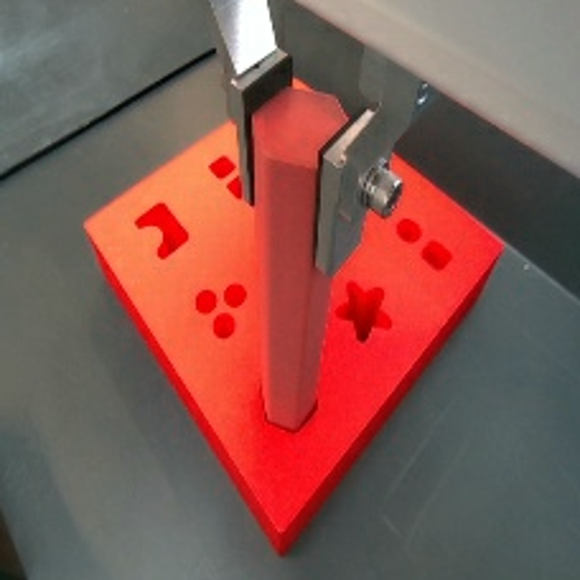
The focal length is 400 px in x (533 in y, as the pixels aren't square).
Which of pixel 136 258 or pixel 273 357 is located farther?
pixel 136 258

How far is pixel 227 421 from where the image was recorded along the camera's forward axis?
0.742 feet

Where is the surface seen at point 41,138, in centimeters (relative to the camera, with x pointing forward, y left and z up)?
(40.1, 25.7, 11.8)

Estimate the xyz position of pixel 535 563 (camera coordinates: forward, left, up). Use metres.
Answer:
(0.242, -0.149, -0.125)

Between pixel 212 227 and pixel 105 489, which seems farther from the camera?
pixel 212 227

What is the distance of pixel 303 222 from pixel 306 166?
0.016 meters

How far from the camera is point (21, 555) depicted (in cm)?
23.3

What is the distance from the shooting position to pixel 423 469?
10.48 inches

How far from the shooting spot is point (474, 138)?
0.353 metres

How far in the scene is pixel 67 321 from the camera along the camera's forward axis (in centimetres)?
31.0

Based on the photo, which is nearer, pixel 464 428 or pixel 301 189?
pixel 301 189

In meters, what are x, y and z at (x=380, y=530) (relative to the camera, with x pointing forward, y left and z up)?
(0.247, -0.056, -0.113)

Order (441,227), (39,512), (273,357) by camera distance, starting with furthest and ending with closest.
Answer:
1. (441,227)
2. (39,512)
3. (273,357)

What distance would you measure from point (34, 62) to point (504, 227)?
0.476 metres

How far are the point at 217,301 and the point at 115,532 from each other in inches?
4.96

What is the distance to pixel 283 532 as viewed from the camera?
204 mm

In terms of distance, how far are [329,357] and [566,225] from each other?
22.3 centimetres

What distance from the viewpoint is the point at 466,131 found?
1.163ft

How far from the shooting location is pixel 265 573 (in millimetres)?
234

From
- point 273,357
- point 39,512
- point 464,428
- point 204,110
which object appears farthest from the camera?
point 204,110

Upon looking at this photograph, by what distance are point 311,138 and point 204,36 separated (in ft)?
1.447

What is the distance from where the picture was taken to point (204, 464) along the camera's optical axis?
263mm

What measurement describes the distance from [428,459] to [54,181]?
386mm
